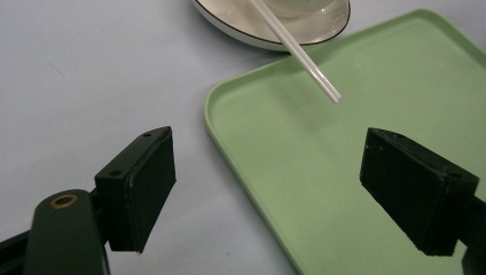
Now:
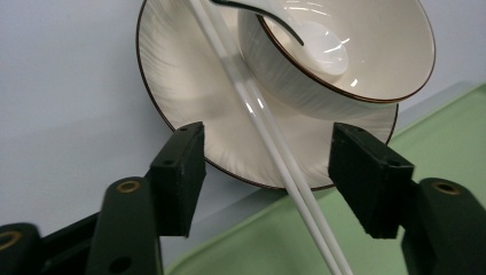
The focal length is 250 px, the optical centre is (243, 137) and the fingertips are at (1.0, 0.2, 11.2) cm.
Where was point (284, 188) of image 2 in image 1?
[281, 41]
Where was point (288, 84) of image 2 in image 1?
out of view
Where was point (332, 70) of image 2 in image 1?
out of view
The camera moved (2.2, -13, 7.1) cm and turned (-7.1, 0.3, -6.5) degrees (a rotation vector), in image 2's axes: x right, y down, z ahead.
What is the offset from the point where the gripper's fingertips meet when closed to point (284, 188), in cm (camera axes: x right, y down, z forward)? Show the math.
Same point in image 1: (281, 41)
Lens distortion: small
Corrected for the turn = (281, 41) rotated by (7.1, -0.3, 6.5) degrees = (295, 9)
Disparity in y = 9 − 188 = -179 px
Pixels from centre = 9 − 137 = -128 px
Depth = (focal length × move down − pixels from centre × move ahead) ÷ disparity = (250 × (-13) − (-128) × 7.1) ÷ (-179) = (-3250 − (-908.8)) ÷ (-179) = -2341.2 ÷ (-179) = 13.1 cm
Right of the camera = (x − centre x) × depth ÷ focal length = (284 − 243) × 13.1 ÷ 250 = 2.1 cm
Down from the camera = (y − centre y) × depth ÷ focal length = (188 − 137) × 13.1 ÷ 250 = 2.7 cm
Offset = (right, down, depth) − fingertips = (2.1, 2.7, 13.1) − (1.0, 0.2, 11.2) = (1.1, 2.5, 1.9) cm
Between the fingers? no
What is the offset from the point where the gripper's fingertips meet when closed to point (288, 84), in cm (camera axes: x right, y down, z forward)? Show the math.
Same point in image 1: out of view, so can't triangulate
Depth ≈ 12.1 cm
Right of the camera = (x − centre x) × depth ÷ focal length = (288 − 243) × 12.1 ÷ 250 = 2.2 cm
Down from the camera = (y − centre y) × depth ÷ focal length = (84 − 137) × 12.1 ÷ 250 = -2.6 cm
Offset = (right, down, depth) − fingertips = (2.2, -2.6, 12.1) − (1.0, 0.2, 11.2) = (1.2, -2.8, 0.9) cm
Between the fingers? no
